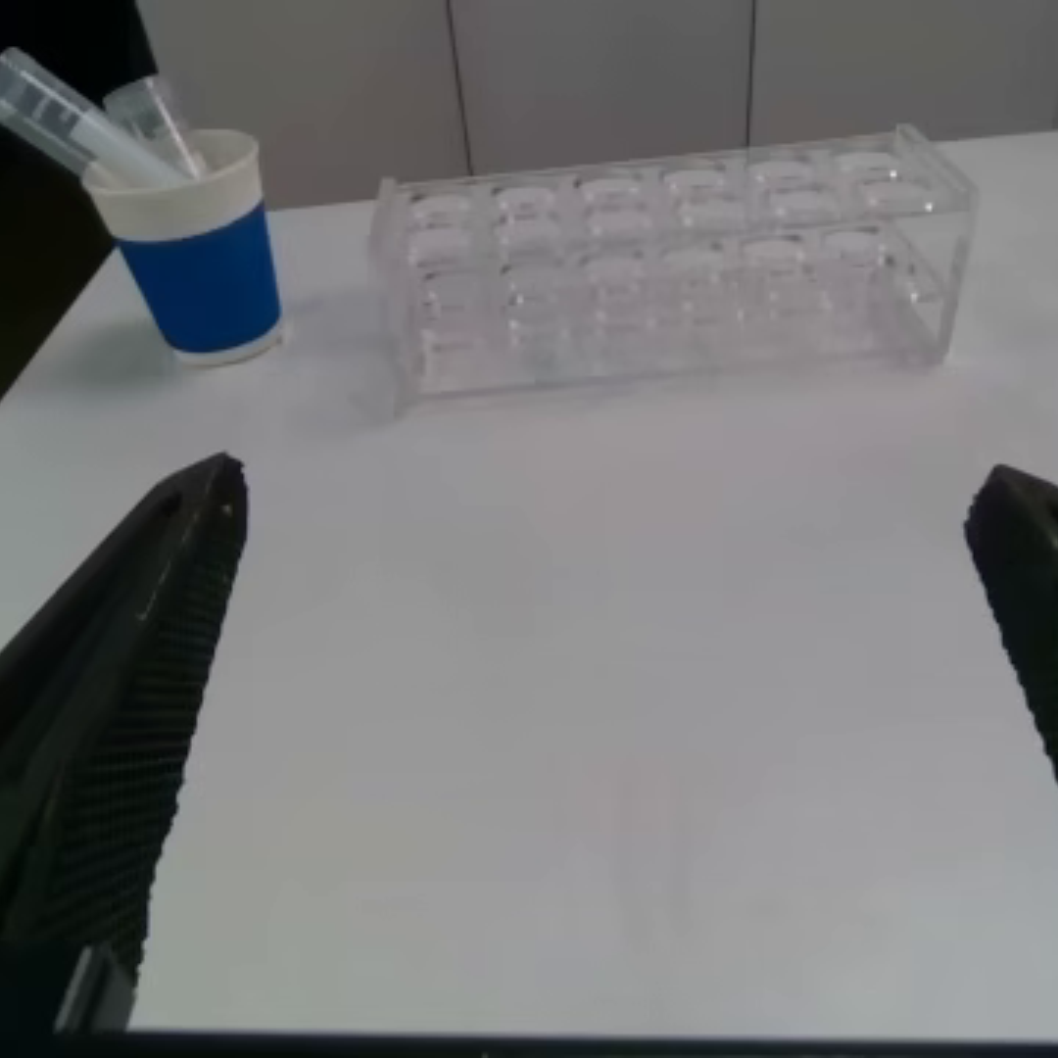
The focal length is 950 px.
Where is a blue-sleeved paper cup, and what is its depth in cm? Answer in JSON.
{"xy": [192, 230], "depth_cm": 41.6}
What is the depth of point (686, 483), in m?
0.361
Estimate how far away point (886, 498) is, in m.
0.344
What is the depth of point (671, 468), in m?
0.368
